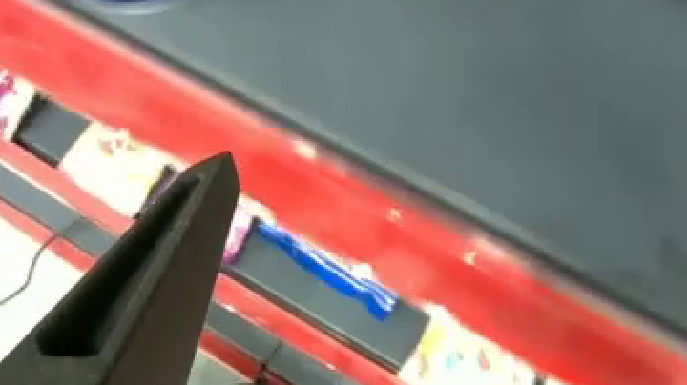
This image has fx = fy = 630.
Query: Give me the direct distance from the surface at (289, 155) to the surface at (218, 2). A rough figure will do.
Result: 0.08 metres
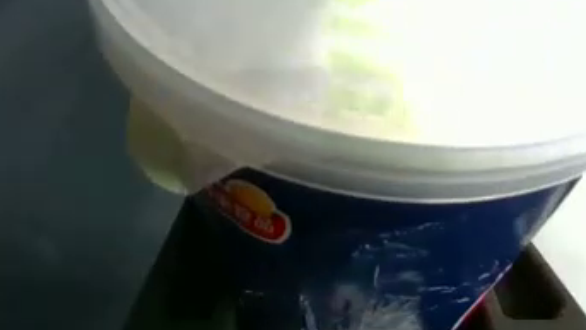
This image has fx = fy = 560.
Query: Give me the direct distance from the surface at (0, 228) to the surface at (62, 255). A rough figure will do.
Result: 0.03 metres
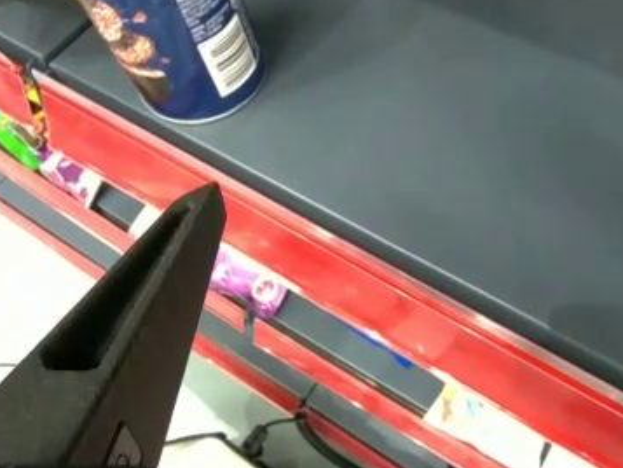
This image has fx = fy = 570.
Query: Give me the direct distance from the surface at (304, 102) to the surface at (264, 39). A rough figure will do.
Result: 0.05 metres
